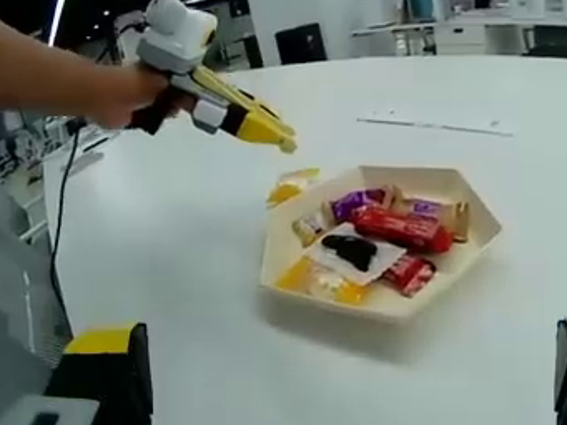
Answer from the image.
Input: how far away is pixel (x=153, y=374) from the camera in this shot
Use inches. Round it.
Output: 10
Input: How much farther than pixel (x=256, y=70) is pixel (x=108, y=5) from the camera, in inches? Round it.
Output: 124
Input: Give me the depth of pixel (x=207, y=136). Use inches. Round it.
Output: 33
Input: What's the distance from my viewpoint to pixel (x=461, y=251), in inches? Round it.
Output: 11
